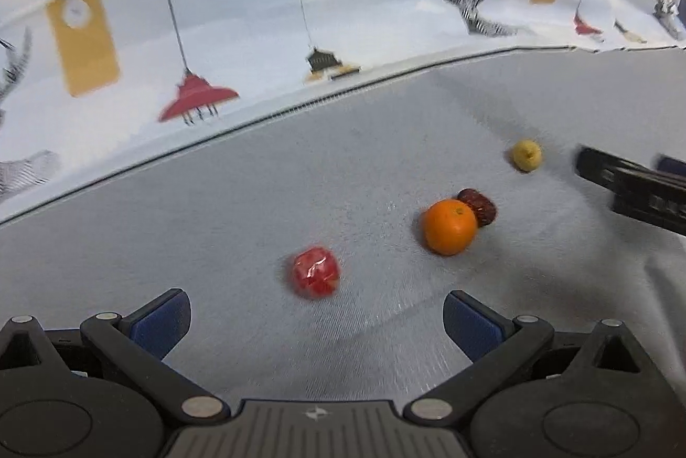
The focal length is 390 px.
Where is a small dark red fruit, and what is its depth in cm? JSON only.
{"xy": [483, 207], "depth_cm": 26.7}
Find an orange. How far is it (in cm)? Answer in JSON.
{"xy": [449, 224], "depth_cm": 25.2}
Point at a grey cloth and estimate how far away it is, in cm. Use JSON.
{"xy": [213, 219], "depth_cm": 28.2}
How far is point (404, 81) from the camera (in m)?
0.377
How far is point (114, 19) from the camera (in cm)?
32.6
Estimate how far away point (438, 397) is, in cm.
6.3
